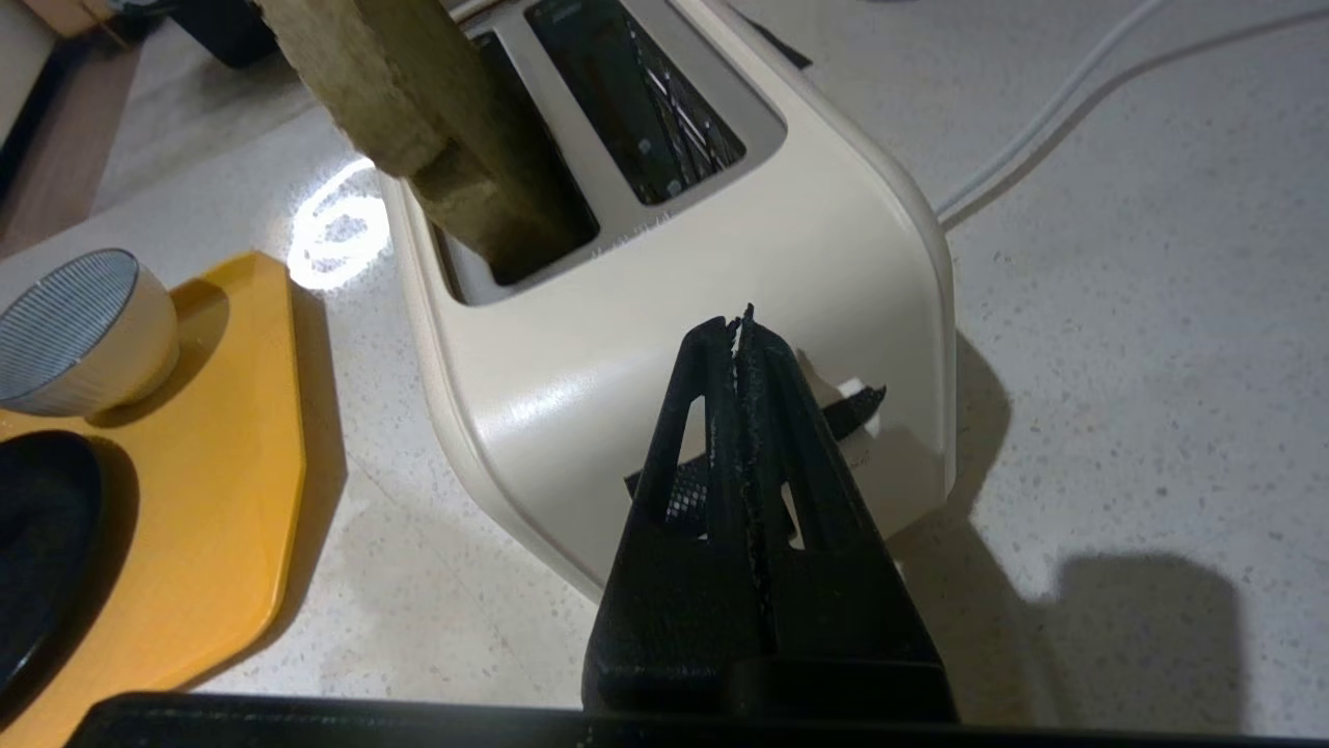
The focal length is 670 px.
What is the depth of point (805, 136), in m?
0.16
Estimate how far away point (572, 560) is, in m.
0.17
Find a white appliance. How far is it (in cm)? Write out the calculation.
Location: (786, 224)
Endpoints: (414, 325), (934, 215)
Apparent span = sqrt((934 - 414)**2 + (325 - 215)**2) = 532 px
True span ~ 12.7 cm
Distance from the camera = focal length * true span / apparent span = 670 * 12.7 / 532 = 16.0 cm
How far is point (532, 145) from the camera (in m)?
0.20
